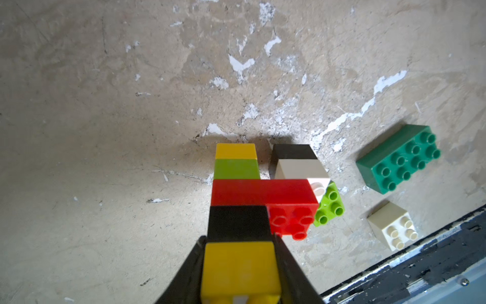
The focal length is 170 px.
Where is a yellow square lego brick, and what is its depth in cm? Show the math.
Pixel: (240, 270)
Opposite edges: (202, 272), (278, 272)
Apparent size = 278 − 202 = 76 px
Actual size ≈ 3.2 cm
Depth = focal length × actual size ÷ apparent size = 170 × 3.2 ÷ 76 = 7.2 cm
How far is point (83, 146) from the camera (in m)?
0.142
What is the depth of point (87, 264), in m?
0.163
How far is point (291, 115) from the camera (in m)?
0.156
